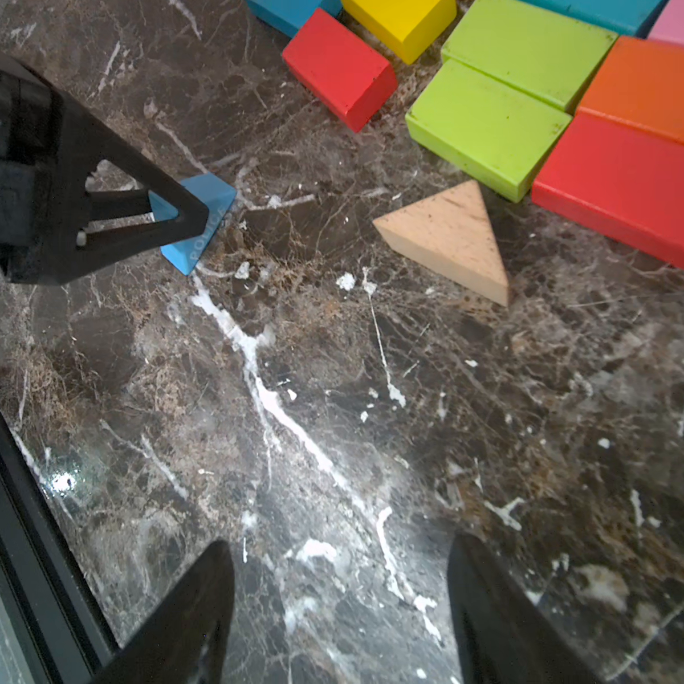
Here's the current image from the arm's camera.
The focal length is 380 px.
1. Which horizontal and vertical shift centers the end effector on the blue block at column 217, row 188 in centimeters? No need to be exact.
Left: 8 cm, up: 6 cm.
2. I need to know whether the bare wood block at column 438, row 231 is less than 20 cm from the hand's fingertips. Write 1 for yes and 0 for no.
1
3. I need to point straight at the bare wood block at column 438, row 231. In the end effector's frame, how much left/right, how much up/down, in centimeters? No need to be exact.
Right: 3 cm, up: 6 cm.
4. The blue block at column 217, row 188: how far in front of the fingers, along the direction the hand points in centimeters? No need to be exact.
17 cm.
